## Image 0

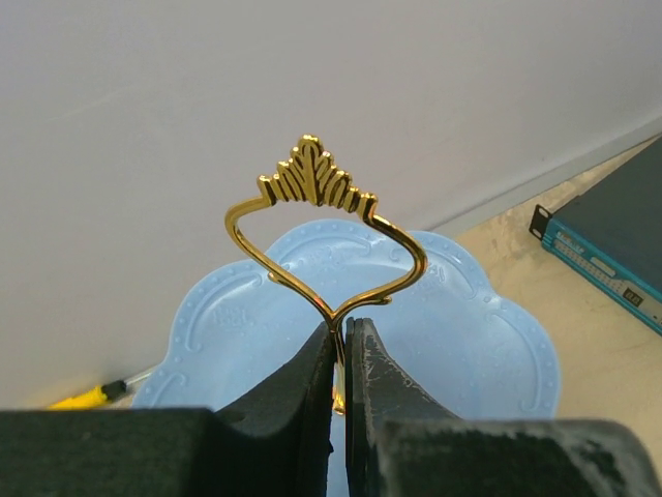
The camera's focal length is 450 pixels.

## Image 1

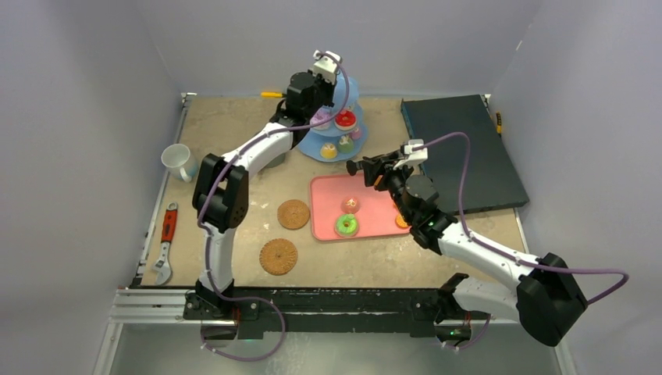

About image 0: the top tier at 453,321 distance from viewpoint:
180 mm.
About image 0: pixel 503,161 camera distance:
480 mm.
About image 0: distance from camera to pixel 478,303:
180 mm.
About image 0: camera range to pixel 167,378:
173 mm.
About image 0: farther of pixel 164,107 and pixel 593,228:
Pixel 593,228.
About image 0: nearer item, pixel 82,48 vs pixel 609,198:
Pixel 82,48.
